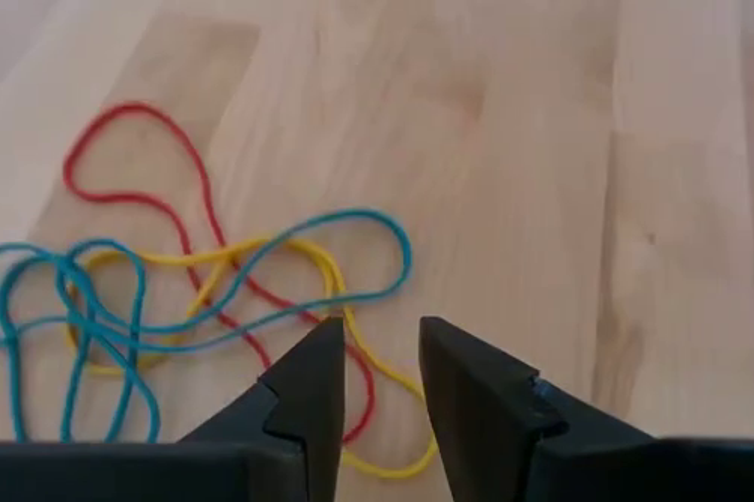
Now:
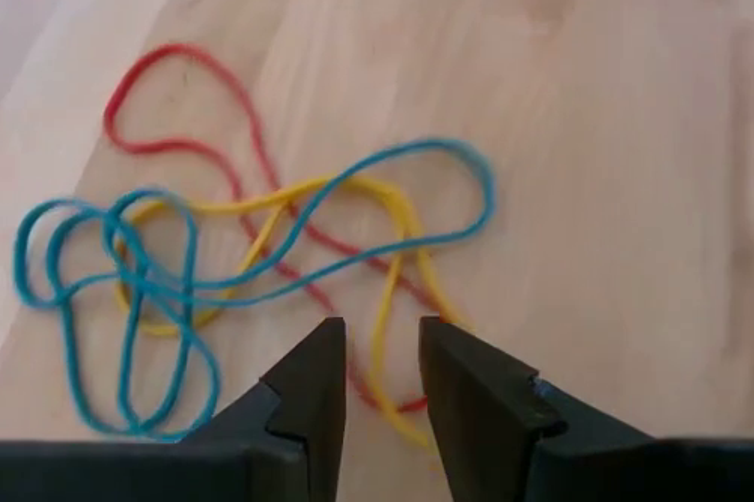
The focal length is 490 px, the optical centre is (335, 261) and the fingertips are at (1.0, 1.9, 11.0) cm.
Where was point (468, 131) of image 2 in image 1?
[392, 203]
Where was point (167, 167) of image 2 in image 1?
[121, 218]
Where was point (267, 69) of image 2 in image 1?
[219, 134]
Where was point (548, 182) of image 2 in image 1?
[456, 252]
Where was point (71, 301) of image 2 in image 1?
[19, 341]
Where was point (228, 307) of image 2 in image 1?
[170, 352]
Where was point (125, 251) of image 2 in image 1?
[76, 295]
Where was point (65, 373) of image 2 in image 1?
[9, 408]
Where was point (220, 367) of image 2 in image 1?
[160, 408]
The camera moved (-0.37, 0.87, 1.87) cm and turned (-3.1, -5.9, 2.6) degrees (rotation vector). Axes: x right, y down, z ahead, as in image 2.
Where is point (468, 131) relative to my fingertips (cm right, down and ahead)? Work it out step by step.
Match in image 1: (392, 203)
Lens distortion: small
Corrected for the turn = (392, 203) rotated by (3.1, 5.9, -2.6) degrees = (441, 171)
Parallax in y = 171 − 131 = 40 px
Pixels from centre = 171 − 261 = -90 px
Depth = (focal length × move down − pixels from centre × move ahead) / parallax = (490 × 0.87 − (-90) × 1.87) / 40 = (426.3 − (-168.3)) / 40 = 594.6 / 40 = 14.9 cm
Right of the camera = (x − centre x) × depth / focal length = (468 − 335) × 14.9 / 490 = 4.0 cm
Down from the camera = (y − centre y) × depth / focal length = (131 − 261) × 14.9 / 490 = -4.0 cm
Offset = (right, down, depth) − fingertips = (4.0, -4.0, 14.9) − (1.0, 1.9, 11.0) = (3.0, -5.9, 3.9) cm
Between the fingers? no
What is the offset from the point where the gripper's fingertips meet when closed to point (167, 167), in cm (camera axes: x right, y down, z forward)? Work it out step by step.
Match in image 1: (121, 218)
Lens distortion: small
Corrected for the turn = (121, 218) rotated by (3.1, 5.9, -2.6) degrees = (175, 202)
Parallax in y = 202 − 167 = 35 px
Pixels from centre = 202 − 261 = -59 px
Depth = (focal length × move down − pixels from centre × move ahead) / parallax = (490 × 0.87 − (-59) × 1.87) / 35 = (426.3 − (-110.33)) / 35 = 536.63 / 35 = 15.3 cm
Right of the camera = (x − centre x) × depth / focal length = (167 − 335) × 15.3 / 490 = -5.2 cm
Down from the camera = (y − centre y) × depth / focal length = (167 − 261) × 15.3 / 490 = -2.9 cm
Offset = (right, down, depth) − fingertips = (-5.2, -2.9, 15.3) − (1.0, 1.9, 11.0) = (-6.2, -4.8, 4.3) cm
Between the fingers? no
